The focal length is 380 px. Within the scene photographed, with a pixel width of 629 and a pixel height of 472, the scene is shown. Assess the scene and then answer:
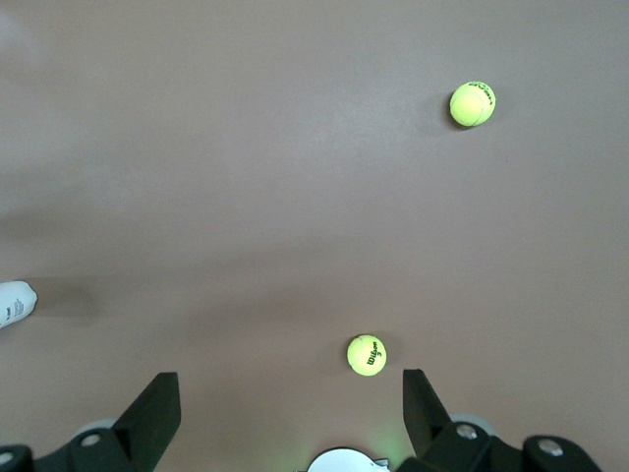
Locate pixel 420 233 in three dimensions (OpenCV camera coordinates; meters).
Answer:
(0.179, -0.007, 0.661)

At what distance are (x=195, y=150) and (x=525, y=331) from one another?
2.193 ft

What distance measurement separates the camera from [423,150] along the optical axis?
63.7 centimetres

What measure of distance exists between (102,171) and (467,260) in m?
0.654

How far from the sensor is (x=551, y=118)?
0.623m

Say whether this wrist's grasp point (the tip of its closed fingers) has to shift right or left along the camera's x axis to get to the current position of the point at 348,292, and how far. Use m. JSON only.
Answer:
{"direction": "right", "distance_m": 0.067}

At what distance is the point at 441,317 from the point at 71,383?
0.711 m

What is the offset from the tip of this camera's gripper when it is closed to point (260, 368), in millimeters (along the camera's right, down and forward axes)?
(-94, 185, 546)

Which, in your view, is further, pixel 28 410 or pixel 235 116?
pixel 28 410

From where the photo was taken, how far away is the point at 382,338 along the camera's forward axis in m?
0.695

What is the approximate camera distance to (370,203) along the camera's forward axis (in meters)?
0.654

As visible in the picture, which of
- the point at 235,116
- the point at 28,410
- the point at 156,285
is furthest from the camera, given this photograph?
the point at 28,410

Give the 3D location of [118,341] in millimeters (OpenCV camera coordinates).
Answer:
(-372, 195, 707)

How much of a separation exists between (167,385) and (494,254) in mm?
638

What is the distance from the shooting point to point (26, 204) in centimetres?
66.6

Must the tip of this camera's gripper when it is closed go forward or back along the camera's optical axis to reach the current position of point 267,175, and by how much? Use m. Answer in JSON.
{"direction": "forward", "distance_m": 0.486}

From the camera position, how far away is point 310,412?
2.373 feet

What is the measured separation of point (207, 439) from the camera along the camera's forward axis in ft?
2.421

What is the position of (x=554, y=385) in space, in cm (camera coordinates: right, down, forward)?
(44.4, 27.7, 70.3)

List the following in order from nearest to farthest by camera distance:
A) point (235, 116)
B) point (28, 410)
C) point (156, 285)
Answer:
1. point (235, 116)
2. point (156, 285)
3. point (28, 410)

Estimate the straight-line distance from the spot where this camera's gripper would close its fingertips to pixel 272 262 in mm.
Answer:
516

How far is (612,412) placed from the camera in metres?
0.708

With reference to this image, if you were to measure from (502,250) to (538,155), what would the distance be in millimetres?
168

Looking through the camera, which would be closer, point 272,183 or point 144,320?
point 272,183

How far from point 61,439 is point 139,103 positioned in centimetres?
66.5

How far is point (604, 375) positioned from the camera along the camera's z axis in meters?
0.697

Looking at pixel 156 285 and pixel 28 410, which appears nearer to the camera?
pixel 156 285
